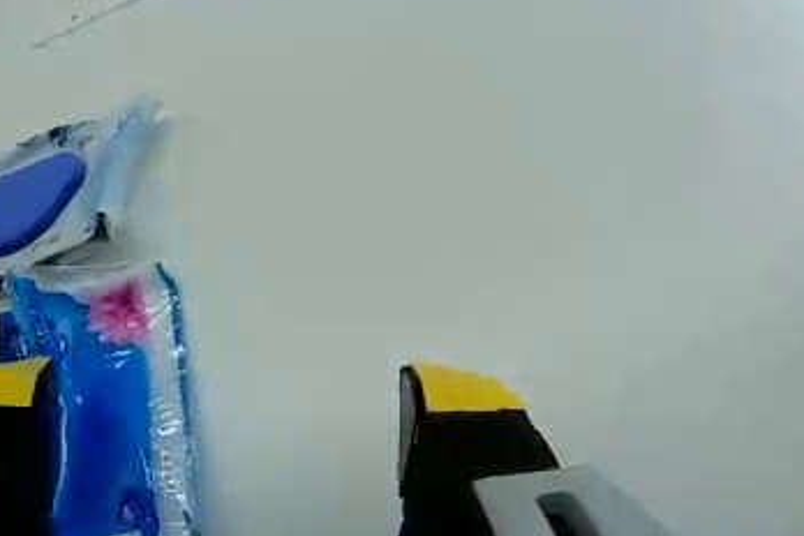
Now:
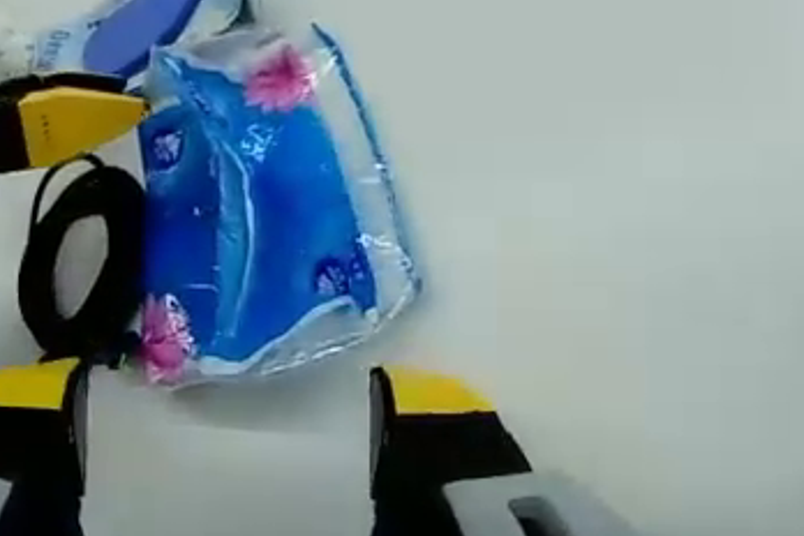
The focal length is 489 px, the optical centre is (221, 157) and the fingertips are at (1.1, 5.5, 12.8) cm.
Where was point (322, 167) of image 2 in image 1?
[144, 404]
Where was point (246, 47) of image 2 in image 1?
[92, 276]
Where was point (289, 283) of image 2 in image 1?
[100, 504]
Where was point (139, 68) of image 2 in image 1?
[7, 252]
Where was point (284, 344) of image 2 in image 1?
out of view
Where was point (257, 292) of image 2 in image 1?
[68, 509]
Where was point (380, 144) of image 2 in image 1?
[192, 390]
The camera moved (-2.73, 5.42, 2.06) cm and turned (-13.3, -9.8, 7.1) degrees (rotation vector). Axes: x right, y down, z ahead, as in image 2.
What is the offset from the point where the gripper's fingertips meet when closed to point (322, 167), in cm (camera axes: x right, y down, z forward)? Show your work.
Same point in image 1: (144, 404)
Lens distortion: too large to triangulate
Depth ≈ 16.5 cm
Right of the camera = (x - centre x) · depth / focal length = (322 - 221) · 16.5 / 489 = 3.4 cm
Down from the camera = (y - centre y) · depth / focal length = (167 - 157) · 16.5 / 489 = 0.3 cm
Offset = (right, down, depth) - fingertips = (3.4, 0.3, 16.5) - (1.1, 5.5, 12.8) = (2.3, -5.2, 3.7) cm
If I closed now, would that point be between the fingertips? no
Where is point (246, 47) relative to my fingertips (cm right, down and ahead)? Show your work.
Same point in image 1: (92, 276)
Lens distortion: small
With the camera's turn undone = (92, 276) rotated by (13.3, 9.8, -7.1) degrees = (189, 168)
Parallax in y = 168 - 47 = 121 px
Pixels from centre = 168 - 157 = 11 px
Depth = (focal length · move down - pixels from centre · move ahead) / parallax = (489 · 5.42 - 11 · 2.06) / 121 = (2650.38 - 22.66) / 121 = 2627.72 / 121 = 21.7 cm
Right of the camera = (x - centre x) · depth / focal length = (246 - 221) · 21.7 / 489 = 1.1 cm
Down from the camera = (y - centre y) · depth / focal length = (47 - 157) · 21.7 / 489 = -4.9 cm
Offset = (right, down, depth) - fingertips = (1.1, -4.9, 21.7) - (1.1, 5.5, 12.8) = (0.0, -10.4, 8.9) cm
If I closed now, would that point be between the fingertips? no
